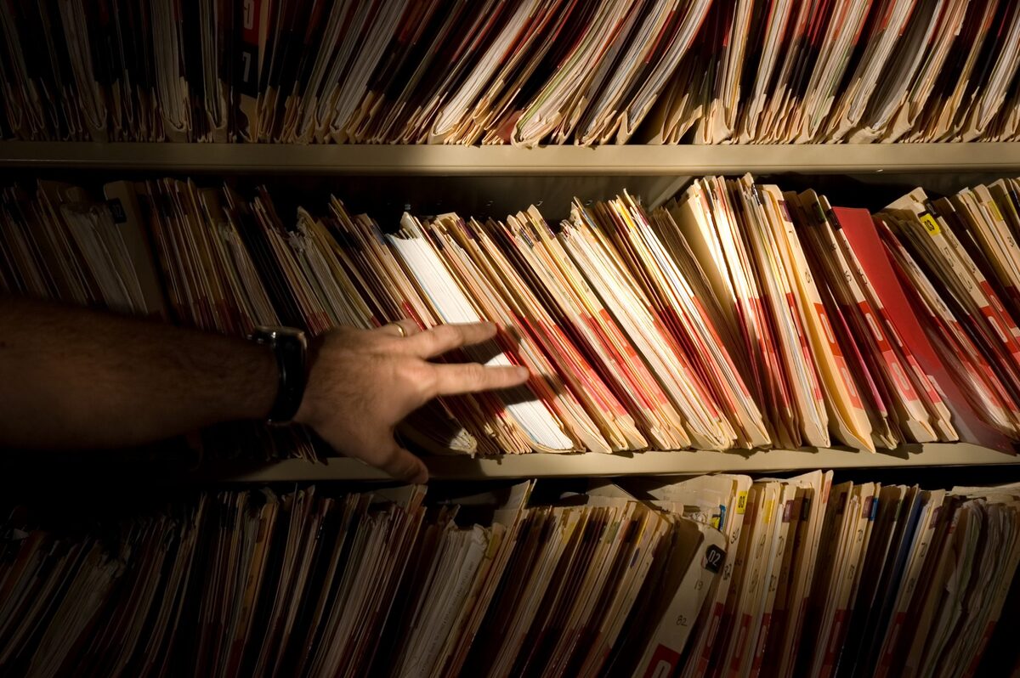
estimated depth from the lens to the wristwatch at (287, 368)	55 centimetres
